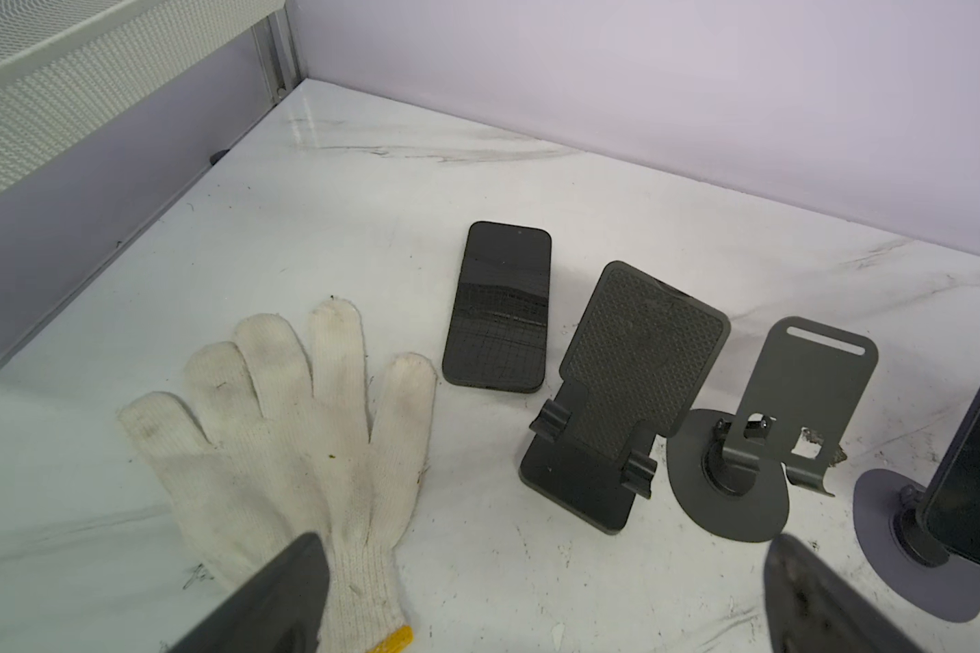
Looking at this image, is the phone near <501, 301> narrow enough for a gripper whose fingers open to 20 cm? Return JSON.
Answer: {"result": true}
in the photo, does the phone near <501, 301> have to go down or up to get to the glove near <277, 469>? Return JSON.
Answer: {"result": "down"}
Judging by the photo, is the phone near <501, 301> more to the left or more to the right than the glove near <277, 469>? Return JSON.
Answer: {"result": "right"}
